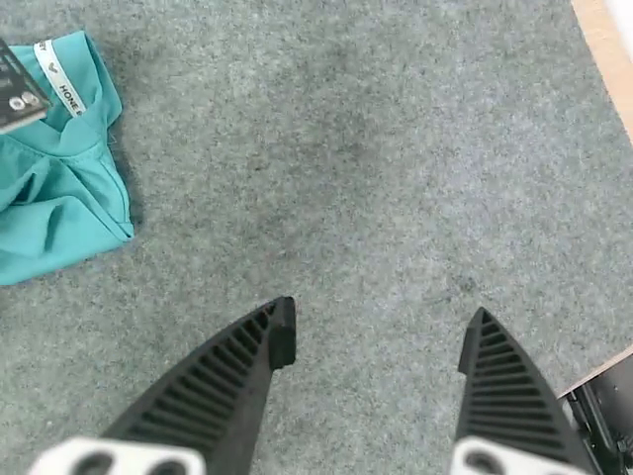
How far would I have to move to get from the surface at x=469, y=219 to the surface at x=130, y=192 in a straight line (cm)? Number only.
23.7

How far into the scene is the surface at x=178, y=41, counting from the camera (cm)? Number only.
29.9

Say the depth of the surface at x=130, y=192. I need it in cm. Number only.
28.1

